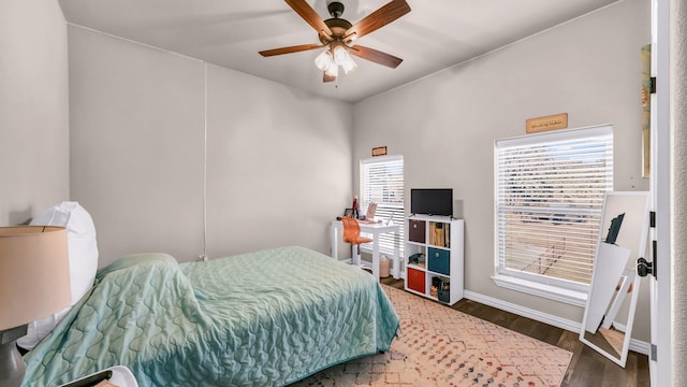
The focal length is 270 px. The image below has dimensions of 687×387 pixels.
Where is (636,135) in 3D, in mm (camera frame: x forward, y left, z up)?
(2111, -2326, 457)

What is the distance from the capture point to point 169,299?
148 centimetres

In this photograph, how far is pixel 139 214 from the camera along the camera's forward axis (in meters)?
2.80

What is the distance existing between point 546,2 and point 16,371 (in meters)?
3.58

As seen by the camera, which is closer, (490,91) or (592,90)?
(592,90)

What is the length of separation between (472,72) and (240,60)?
8.91ft

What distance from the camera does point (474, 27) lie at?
2.48 metres

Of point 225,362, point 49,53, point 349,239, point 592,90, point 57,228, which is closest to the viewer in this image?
point 57,228

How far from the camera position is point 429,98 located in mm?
3488

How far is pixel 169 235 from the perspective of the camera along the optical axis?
2.98m

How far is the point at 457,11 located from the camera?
2244mm

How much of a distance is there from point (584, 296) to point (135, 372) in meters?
3.31

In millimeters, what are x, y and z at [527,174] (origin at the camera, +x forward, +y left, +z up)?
(2750, -1907, 195)

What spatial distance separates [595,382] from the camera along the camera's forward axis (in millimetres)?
1833

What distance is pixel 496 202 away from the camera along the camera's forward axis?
294 cm

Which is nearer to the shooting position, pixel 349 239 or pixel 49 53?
pixel 49 53

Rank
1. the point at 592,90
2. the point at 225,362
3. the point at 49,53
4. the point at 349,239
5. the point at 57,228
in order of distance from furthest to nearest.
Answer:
1. the point at 349,239
2. the point at 592,90
3. the point at 49,53
4. the point at 225,362
5. the point at 57,228

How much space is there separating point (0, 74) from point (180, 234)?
2153 millimetres

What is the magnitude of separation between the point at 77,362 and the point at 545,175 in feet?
11.7

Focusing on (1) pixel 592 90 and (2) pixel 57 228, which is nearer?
(2) pixel 57 228

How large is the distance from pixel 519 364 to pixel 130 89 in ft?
14.1

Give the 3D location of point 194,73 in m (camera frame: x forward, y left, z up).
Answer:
(3.11, 1.74, 1.40)

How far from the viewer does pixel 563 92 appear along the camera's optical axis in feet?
8.06
